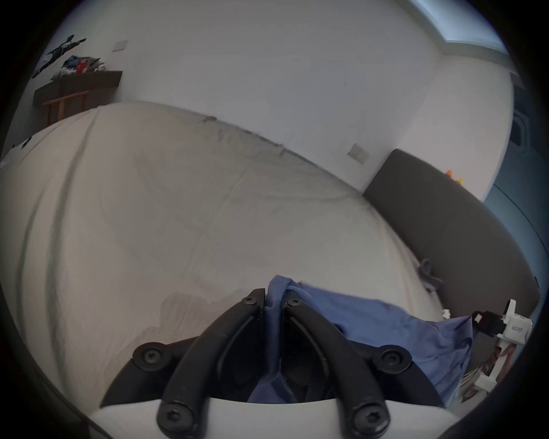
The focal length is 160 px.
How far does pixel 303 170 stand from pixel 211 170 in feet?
1.78

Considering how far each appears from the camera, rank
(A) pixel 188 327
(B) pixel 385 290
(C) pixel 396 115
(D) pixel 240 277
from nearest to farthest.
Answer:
(A) pixel 188 327 → (D) pixel 240 277 → (B) pixel 385 290 → (C) pixel 396 115

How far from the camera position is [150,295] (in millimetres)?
125

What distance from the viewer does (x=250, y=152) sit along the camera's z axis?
0.61 metres

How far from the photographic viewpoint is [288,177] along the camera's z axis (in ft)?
1.94

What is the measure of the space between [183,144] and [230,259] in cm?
40.6

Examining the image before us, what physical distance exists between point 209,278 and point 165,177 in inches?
8.94

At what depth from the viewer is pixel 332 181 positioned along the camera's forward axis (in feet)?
3.19

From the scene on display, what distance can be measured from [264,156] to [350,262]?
1.776 ft

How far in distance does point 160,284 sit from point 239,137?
2.557 ft

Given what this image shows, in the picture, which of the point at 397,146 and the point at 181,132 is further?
the point at 397,146

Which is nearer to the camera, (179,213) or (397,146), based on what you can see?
(179,213)

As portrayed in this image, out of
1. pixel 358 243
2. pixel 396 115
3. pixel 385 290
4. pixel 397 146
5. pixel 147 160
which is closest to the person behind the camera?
pixel 147 160

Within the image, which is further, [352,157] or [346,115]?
[352,157]

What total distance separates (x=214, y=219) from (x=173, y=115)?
785 millimetres

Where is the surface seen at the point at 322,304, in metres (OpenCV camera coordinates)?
(0.068, 0.120, 0.207)

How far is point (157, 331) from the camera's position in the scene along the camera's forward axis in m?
0.10

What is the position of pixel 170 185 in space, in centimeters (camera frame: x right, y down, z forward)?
(-19.5, -6.6, 26.1)

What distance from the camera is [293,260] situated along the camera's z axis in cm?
27.4

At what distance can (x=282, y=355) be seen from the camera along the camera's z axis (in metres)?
0.08

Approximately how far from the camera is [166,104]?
0.78 meters

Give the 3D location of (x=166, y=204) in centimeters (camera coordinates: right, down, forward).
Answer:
(-17.4, -2.6, 22.6)

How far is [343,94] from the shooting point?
81.5cm
